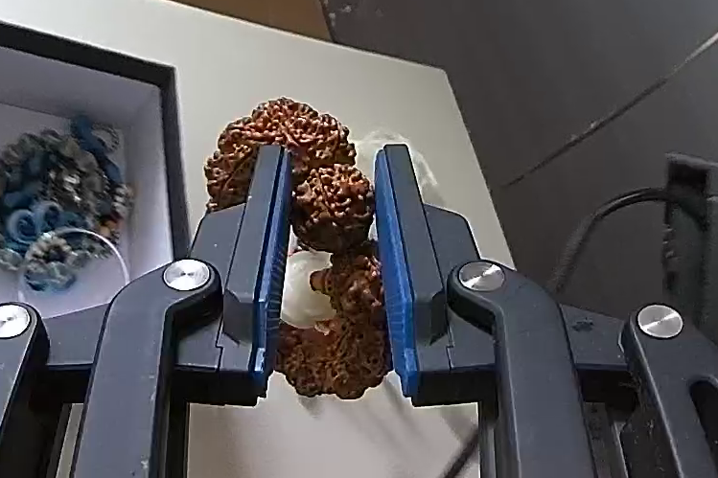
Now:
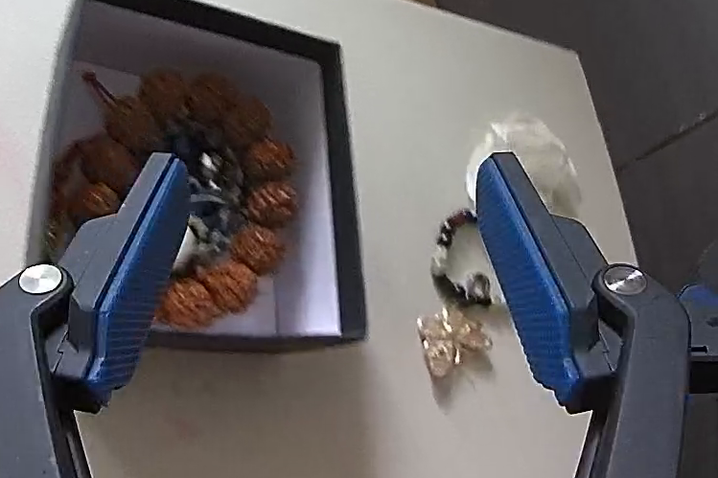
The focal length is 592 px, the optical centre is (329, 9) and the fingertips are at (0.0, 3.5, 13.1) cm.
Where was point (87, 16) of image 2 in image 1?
out of view
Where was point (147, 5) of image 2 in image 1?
out of view
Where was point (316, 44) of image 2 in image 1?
[153, 69]
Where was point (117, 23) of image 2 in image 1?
out of view
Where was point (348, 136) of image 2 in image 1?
[179, 152]
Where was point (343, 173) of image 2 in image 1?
[177, 189]
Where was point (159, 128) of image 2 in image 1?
[15, 150]
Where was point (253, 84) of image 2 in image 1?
[98, 108]
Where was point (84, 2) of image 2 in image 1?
out of view
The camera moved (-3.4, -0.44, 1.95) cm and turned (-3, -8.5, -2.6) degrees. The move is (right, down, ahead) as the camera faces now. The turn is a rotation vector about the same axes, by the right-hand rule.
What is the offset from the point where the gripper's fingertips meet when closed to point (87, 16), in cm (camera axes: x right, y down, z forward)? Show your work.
Same point in image 1: out of view, so can't triangulate
Estimated depth ≈ 20.2 cm
Right of the camera ≈ -8.8 cm
Down from the camera ≈ 0.3 cm
From the fingertips = (right, down, depth) - fingertips = (-8.8, 0.3, 20.2) - (0.0, 3.5, 13.1) = (-8.8, -3.2, 7.1) cm
Between the fingers? no
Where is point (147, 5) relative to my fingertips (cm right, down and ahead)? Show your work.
Same point in image 1: out of view, so can't triangulate
Estimated depth ≈ 20.5 cm
Right of the camera ≈ -6.5 cm
Down from the camera ≈ -0.1 cm
From the fingertips = (right, down, depth) - fingertips = (-6.5, -0.1, 20.5) - (0.0, 3.5, 13.1) = (-6.5, -3.6, 7.4) cm
Between the fingers? no
